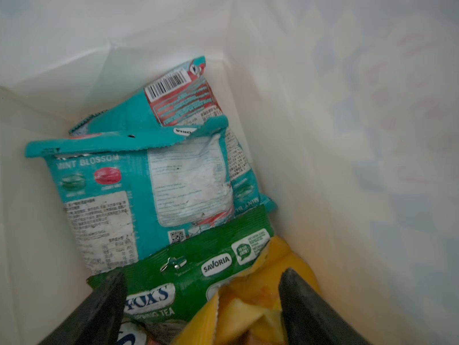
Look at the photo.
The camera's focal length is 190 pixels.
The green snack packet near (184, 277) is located 1.7 inches from the end effector's fingertips.
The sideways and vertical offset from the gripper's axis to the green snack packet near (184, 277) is 0.4 inches left and 1.3 inches down.
